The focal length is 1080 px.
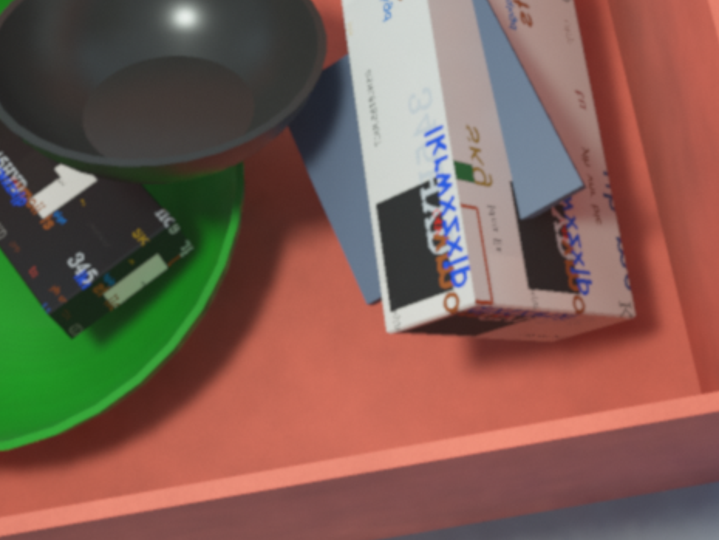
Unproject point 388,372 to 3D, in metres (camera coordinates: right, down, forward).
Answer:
(0.012, 0.040, 0.426)

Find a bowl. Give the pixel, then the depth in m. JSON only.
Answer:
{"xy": [153, 62], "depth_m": 0.408}

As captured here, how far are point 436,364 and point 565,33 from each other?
136 millimetres

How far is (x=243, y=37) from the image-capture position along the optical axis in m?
0.405

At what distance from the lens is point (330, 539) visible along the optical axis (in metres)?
0.382

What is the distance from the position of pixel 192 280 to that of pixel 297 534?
0.408ft

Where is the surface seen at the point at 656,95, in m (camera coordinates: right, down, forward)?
(0.105, -0.062, 0.375)

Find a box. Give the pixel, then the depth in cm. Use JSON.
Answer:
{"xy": [447, 105], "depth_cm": 33.8}

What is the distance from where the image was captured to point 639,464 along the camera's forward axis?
0.310 m

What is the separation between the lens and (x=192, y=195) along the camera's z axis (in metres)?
0.453

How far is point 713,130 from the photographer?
0.951 ft

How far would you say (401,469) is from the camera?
0.252 metres

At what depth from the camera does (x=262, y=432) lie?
42.9 centimetres

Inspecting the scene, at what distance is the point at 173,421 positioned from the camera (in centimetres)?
43.7

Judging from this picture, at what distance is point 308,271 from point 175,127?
0.294 ft
